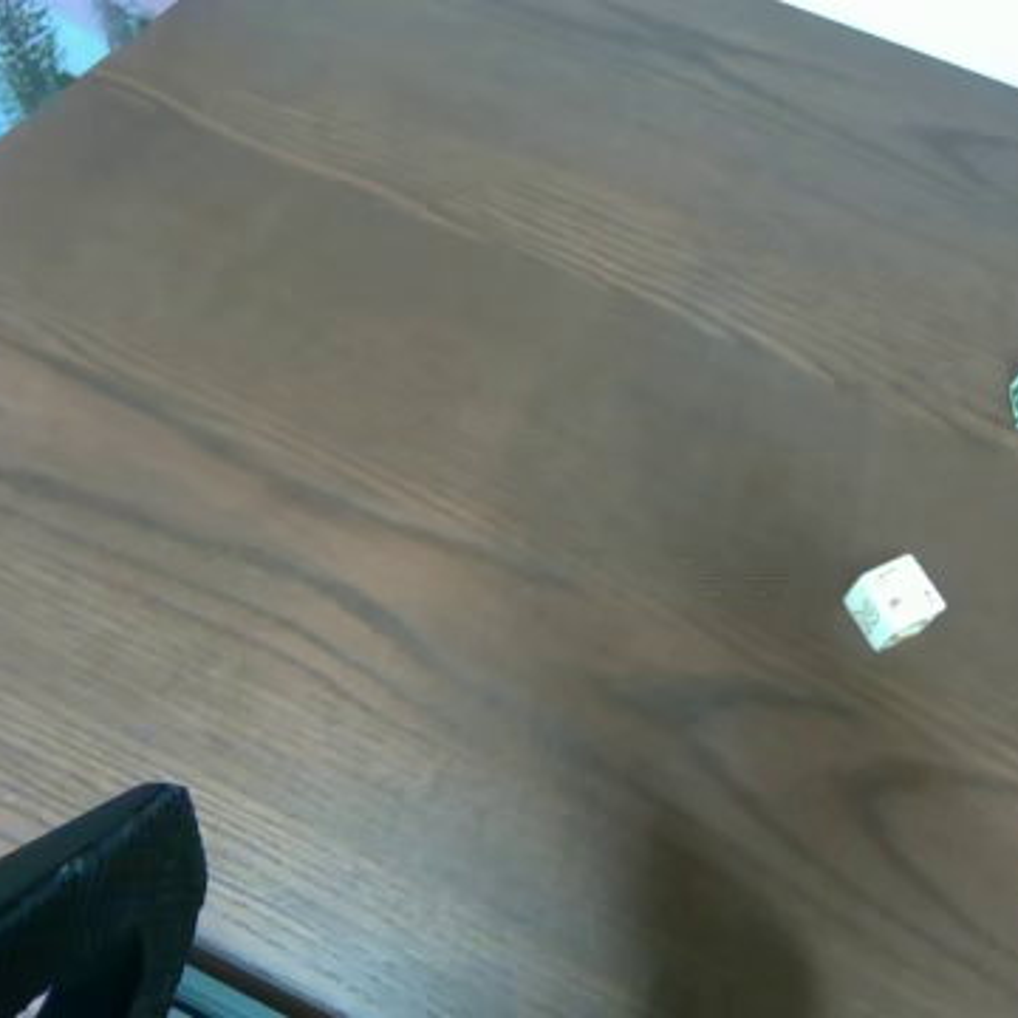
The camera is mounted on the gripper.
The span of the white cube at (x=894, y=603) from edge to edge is 3.8 centimetres.
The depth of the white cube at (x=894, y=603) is 42.6 centimetres.
